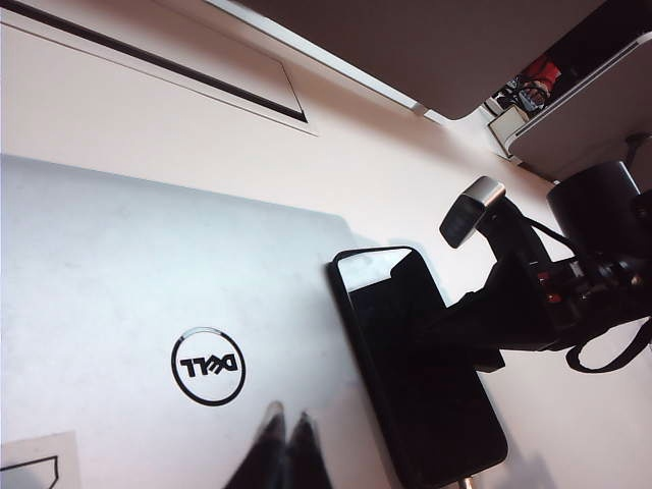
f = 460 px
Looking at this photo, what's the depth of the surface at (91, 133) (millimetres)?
288 millimetres
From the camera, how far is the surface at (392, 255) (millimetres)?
378 millimetres
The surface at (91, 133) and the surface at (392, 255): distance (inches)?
9.1 inches
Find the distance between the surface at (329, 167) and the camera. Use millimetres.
471 millimetres
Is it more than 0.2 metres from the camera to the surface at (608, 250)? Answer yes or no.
yes
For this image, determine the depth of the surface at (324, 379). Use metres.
0.275 metres
